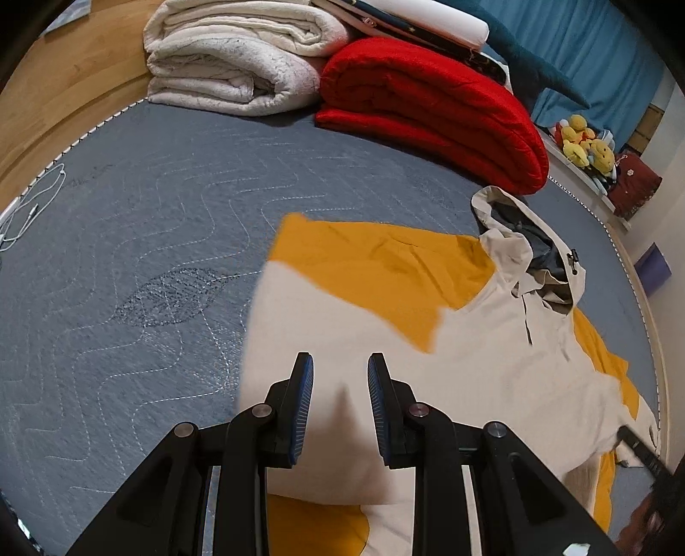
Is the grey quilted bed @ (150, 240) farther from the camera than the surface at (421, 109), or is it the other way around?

the surface at (421, 109)

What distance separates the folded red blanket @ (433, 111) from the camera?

That's 41.8 centimeters.

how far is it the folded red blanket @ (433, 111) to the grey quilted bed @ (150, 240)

Somewhere around 54.1 centimeters.

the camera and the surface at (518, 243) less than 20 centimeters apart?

No

